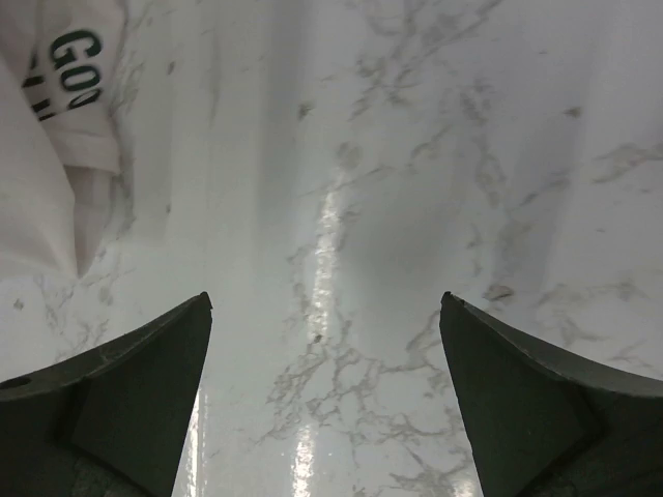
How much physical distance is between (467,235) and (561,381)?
0.119 m

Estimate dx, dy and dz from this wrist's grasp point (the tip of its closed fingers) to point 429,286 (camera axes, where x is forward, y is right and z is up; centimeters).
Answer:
(4.7, 5.0, 0.3)

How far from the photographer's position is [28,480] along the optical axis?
6.3 centimetres

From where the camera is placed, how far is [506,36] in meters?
0.166

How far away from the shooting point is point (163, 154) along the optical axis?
0.772 feet

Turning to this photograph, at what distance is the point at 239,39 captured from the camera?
0.677ft

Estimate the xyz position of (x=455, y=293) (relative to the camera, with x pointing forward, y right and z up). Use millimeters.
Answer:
(193, 60, -21)

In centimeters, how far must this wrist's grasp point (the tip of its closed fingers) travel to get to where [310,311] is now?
7.4

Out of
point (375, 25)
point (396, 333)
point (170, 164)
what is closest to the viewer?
point (375, 25)

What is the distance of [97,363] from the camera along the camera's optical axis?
8.5 centimetres

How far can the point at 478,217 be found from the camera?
0.183 meters

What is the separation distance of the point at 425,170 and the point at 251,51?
0.108 m

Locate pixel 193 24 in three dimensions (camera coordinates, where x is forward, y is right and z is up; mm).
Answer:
(214, -73, 120)

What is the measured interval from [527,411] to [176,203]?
212 millimetres

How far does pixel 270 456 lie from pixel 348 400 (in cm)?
7.0

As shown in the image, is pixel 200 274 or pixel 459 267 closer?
pixel 459 267

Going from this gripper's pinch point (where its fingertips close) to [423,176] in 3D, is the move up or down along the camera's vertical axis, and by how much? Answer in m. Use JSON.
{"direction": "up", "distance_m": 0.055}

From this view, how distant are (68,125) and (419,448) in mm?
286

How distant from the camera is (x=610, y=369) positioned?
81 millimetres

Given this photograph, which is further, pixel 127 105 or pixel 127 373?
pixel 127 105

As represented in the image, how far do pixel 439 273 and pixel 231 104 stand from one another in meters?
0.139

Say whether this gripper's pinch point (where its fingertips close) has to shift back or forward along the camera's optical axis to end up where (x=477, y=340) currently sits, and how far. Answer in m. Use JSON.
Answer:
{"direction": "back", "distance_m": 0.036}

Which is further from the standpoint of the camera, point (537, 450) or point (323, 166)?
point (323, 166)

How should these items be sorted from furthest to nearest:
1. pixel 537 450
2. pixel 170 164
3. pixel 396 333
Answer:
pixel 170 164 → pixel 396 333 → pixel 537 450

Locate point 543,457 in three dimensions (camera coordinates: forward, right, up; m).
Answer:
(0.079, 0.042, -0.041)

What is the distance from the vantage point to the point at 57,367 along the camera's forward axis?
0.271ft

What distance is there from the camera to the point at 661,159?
156 millimetres
